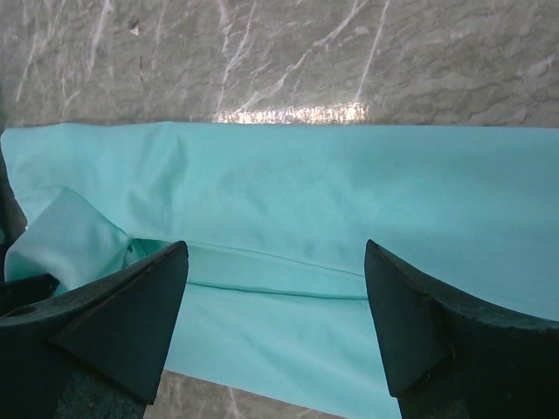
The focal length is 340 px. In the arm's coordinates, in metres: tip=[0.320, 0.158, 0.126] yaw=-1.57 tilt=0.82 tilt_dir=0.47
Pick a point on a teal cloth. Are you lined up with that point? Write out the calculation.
Teal cloth: at (276, 207)
Spot straight below the gripper: (347, 209)
Gap right in the picture ≈ -0.058 m
Gap up in the picture ≈ -0.003 m
Picture right, in the arm's axes = (cos(yaw), sin(yaw)) = (cos(-1.57), sin(-1.57)) = (0.001, -1.000)
Picture up, in the arm's axes = (-sin(yaw), cos(yaw)) = (1.000, 0.001)
Move = gap right × picture right + gap up × picture up = -0.058 × (0.001, -1.000) + (-0.003) × (1.000, 0.001) = (-0.003, 0.058) m
Goal = tip + move = (0.320, 0.158) + (-0.003, 0.058) = (0.317, 0.216) m
Distance to move = √((-0.003)² + 0.058²) = 0.058 m
Lined up (within 0.02 m)? 0.058 ≥ 0.02, so no
